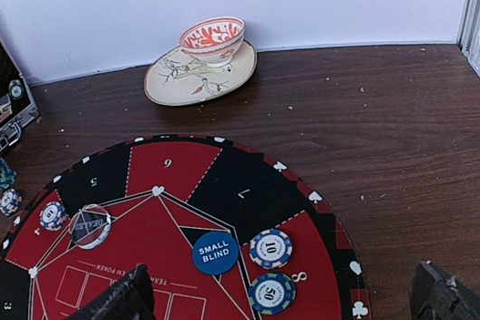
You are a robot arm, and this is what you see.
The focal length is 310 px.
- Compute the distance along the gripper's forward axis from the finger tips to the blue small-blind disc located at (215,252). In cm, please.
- About 14.7 cm.
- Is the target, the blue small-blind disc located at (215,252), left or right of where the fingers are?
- Left.
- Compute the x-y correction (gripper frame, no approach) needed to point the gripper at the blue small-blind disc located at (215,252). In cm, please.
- Left 6.6 cm and down 14.8 cm.
